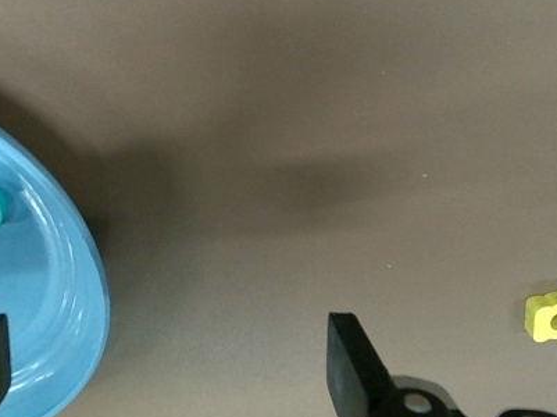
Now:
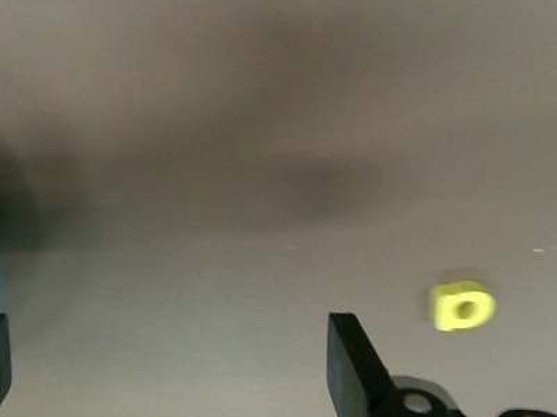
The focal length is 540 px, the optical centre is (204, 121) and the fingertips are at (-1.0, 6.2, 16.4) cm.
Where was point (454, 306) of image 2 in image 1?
[550, 318]
